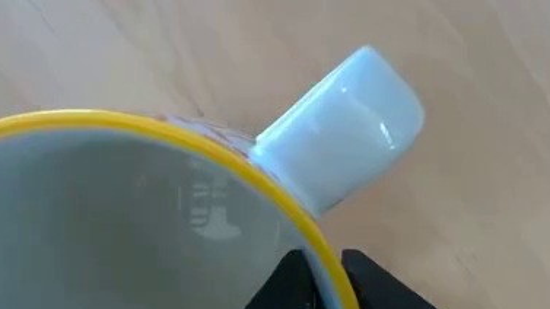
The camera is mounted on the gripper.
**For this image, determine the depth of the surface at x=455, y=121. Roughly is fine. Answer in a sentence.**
It's 169 mm away.

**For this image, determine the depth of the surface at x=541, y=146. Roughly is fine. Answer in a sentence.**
It's 165 mm away.

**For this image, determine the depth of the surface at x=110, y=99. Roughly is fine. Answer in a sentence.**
It's 185 mm away.

